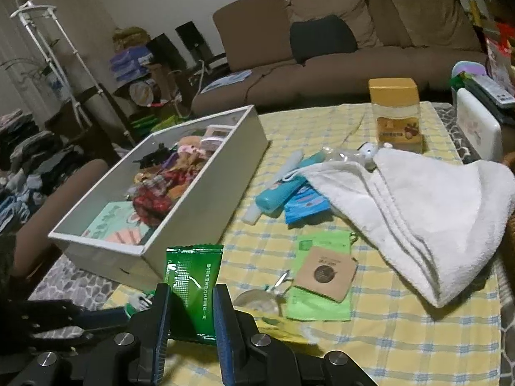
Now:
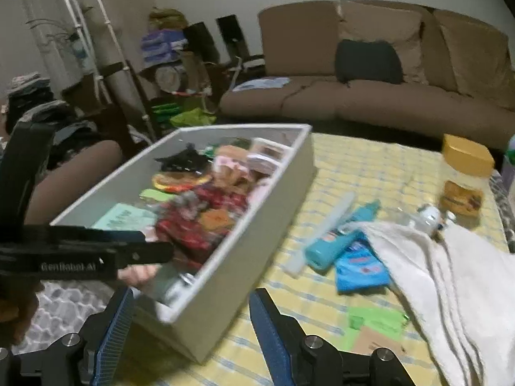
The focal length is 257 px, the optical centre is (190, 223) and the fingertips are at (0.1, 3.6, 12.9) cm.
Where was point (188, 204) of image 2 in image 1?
[158, 185]
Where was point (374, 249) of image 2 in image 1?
[314, 186]
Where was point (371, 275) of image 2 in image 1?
[314, 206]
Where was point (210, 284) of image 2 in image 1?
[171, 226]
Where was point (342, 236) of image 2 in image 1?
[285, 183]
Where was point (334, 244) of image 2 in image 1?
[279, 190]
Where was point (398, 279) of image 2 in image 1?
[338, 204]
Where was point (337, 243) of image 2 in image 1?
[281, 189]
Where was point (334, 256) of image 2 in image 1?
[283, 200]
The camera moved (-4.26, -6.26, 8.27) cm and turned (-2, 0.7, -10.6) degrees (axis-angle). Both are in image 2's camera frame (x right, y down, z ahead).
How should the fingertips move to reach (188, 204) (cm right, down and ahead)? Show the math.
Same point in image 1: (158, 185)
Lens distortion: small
Without the rotation = (158, 185) rotated by (2, -0.7, 10.6) degrees = (163, 170)
Shift in y = 170 − 204 = -34 px
Pixels from centre = 170 − 223 = -53 px
Depth = (focal length × move down − pixels from centre × move ahead) / shift = (257 × (-6.26) − (-53) × 8.27) / (-34) = (-1608.82 − (-438.31)) / (-34) = -1170.51 / (-34) = 34.4 cm
Right of the camera = (x − centre x) × depth / focal length = (188 − 190) × 34.4 / 257 = -0.3 cm
Down from the camera = (y − centre y) × depth / focal length = (204 − 223) × 34.4 / 257 = -2.5 cm
Offset = (right, down, depth) − fingertips = (-0.3, -2.5, 34.4) − (0.1, 3.6, 12.9) = (-0.4, -6.1, 21.5) cm
Between the fingers? no
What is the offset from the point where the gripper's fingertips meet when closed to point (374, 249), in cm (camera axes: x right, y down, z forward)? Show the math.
Same point in image 1: (314, 186)
Lens distortion: too large to triangulate
Depth by eye ≈ 25.2 cm
Right of the camera ≈ 22.3 cm
Down from the camera ≈ 3.1 cm
Offset = (right, down, depth) − fingertips = (22.3, 3.1, 25.2) − (0.1, 3.6, 12.9) = (22.2, -0.5, 12.3) cm
Between the fingers? no
